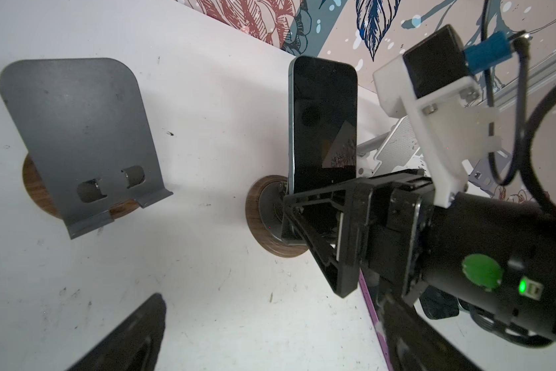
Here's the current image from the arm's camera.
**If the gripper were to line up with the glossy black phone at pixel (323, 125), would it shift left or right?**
right

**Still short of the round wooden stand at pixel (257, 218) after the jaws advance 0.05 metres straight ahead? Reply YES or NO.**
YES

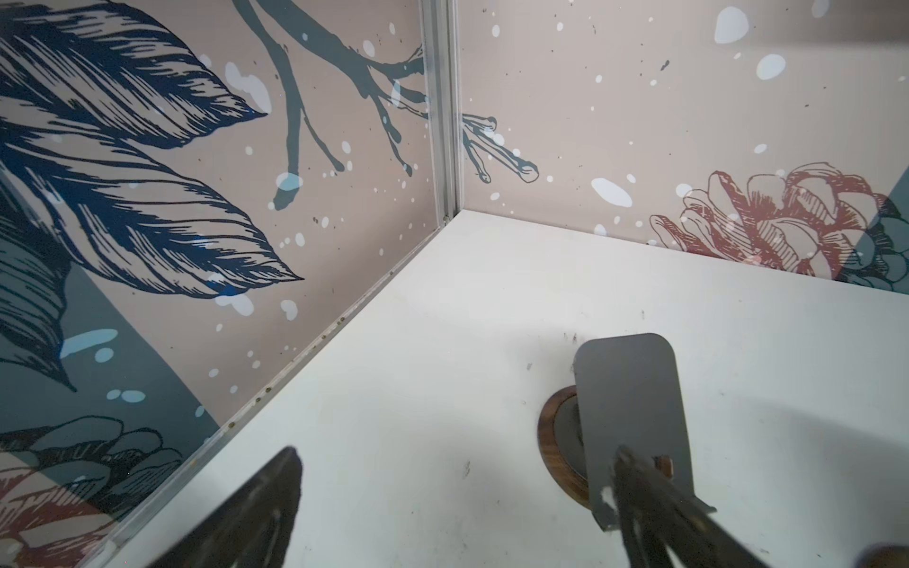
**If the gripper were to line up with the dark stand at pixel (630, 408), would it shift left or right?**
right

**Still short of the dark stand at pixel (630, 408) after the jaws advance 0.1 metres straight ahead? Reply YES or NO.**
NO

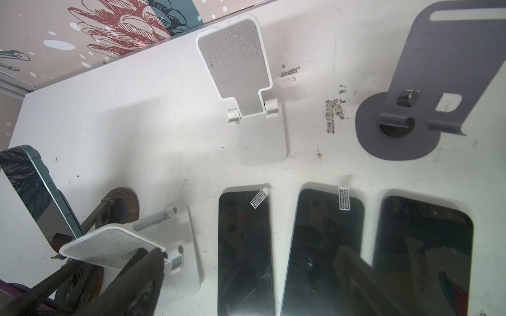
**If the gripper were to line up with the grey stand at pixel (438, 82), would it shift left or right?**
right

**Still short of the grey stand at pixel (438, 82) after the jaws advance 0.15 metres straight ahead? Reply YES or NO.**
NO

